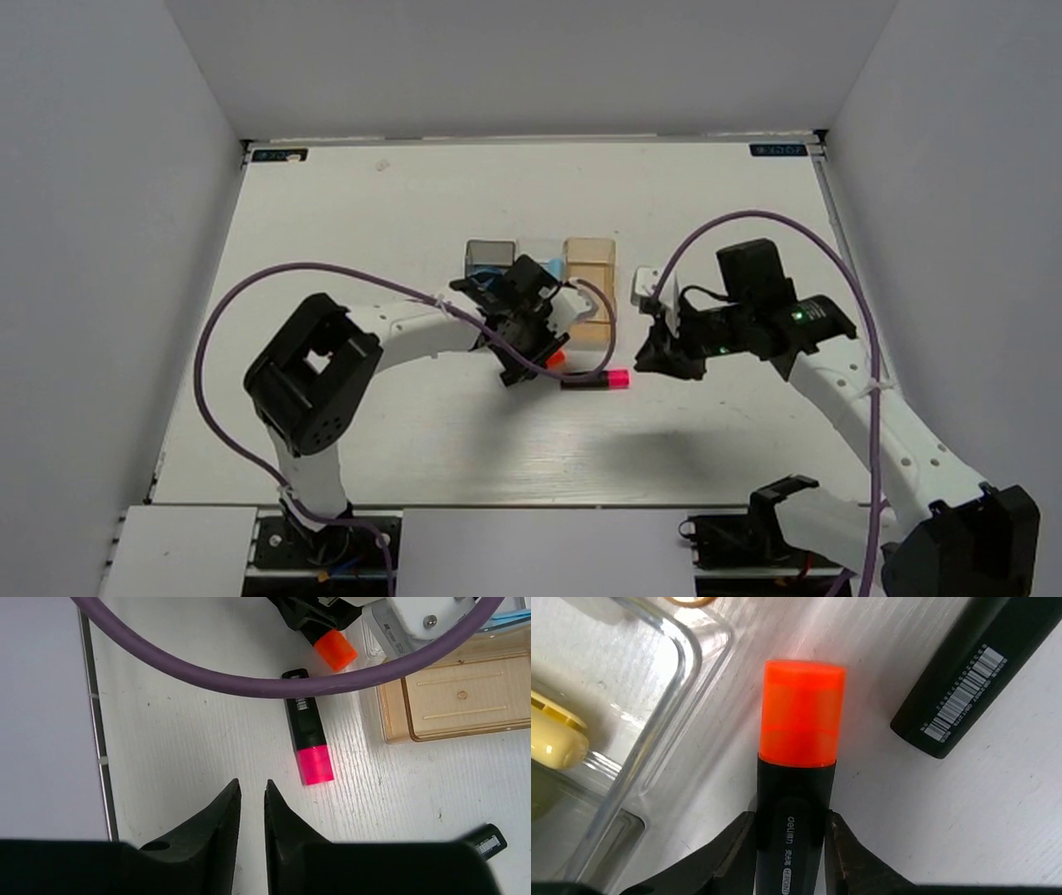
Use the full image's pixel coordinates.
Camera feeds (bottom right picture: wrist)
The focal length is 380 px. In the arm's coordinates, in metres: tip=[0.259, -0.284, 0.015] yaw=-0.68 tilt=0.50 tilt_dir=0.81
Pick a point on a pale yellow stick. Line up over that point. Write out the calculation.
Pale yellow stick: pixel (542, 732)
Going straight down, the gripper lands at: (790, 821)
Gap right in the image ~ -0.076 m
Gap up in the image ~ 0.043 m
Image right, in the arm's axes = (cos(yaw), sin(yaw)) = (cos(-0.68), sin(-0.68)) = (0.778, -0.629)
Image up, in the arm's axes = (-sin(yaw), cos(yaw)) = (0.629, 0.778)
Move = gap right * image right + gap up * image up = -0.076 * (0.778, -0.629) + 0.043 * (0.629, 0.778) = (-0.032, 0.081) m
Target = tip + move = (0.259, -0.284) + (-0.032, 0.081) = (0.227, -0.203) m
Distance to move = sqrt((-0.032)**2 + 0.081**2) = 0.087 m
Lined up before moving (within 0.02 m)? 0.087 >= 0.02, so no
